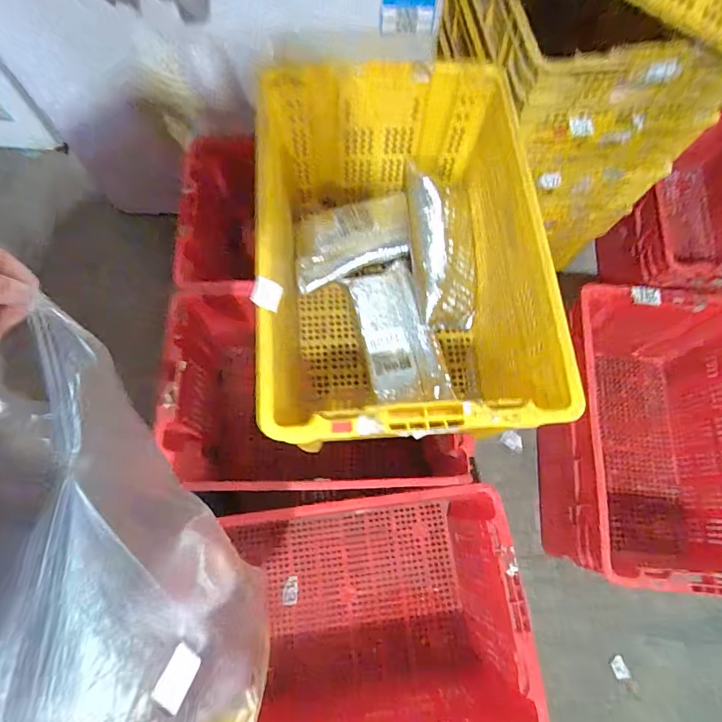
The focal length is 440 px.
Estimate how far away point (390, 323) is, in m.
0.80
